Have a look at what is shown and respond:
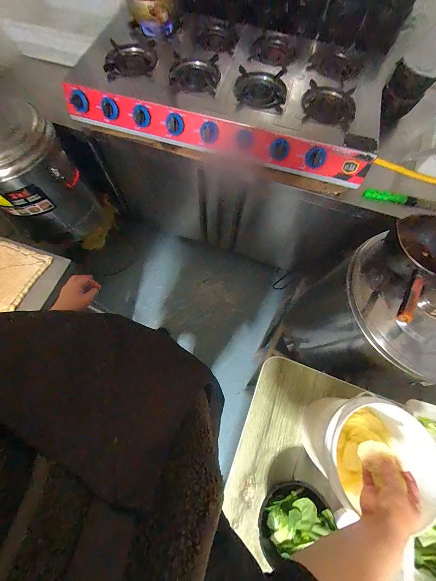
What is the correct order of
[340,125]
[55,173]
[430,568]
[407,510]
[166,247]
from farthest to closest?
[166,247] → [55,173] → [340,125] → [430,568] → [407,510]

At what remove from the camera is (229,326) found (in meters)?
1.43

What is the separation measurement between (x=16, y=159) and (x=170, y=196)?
1.850ft

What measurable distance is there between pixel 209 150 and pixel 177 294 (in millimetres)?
896

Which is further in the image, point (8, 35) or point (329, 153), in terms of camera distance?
point (8, 35)

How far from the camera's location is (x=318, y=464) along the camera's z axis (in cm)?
57.7

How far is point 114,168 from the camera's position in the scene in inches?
37.56

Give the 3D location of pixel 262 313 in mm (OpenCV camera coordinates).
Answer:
(269, 136, 1359)

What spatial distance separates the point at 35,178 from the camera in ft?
2.48

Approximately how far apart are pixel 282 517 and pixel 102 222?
1.23 metres

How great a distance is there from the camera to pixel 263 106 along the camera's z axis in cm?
68.9

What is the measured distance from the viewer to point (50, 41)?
805 mm

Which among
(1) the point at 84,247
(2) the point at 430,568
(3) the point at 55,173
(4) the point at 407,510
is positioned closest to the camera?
(4) the point at 407,510

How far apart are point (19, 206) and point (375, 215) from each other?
128.5cm

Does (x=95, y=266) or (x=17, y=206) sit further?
(x=95, y=266)

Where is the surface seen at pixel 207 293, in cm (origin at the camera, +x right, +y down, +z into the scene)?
(-6.6, 1.7, 145.7)

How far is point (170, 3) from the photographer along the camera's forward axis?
2.320 ft

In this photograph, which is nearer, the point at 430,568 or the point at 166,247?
the point at 430,568

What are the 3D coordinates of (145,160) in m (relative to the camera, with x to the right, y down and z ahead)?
(-0.292, -0.525, 0.893)

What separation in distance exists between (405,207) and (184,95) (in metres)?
0.84

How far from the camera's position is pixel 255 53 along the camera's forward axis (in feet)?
2.43

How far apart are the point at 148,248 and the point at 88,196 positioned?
1.544ft

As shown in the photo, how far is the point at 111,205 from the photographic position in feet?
3.38
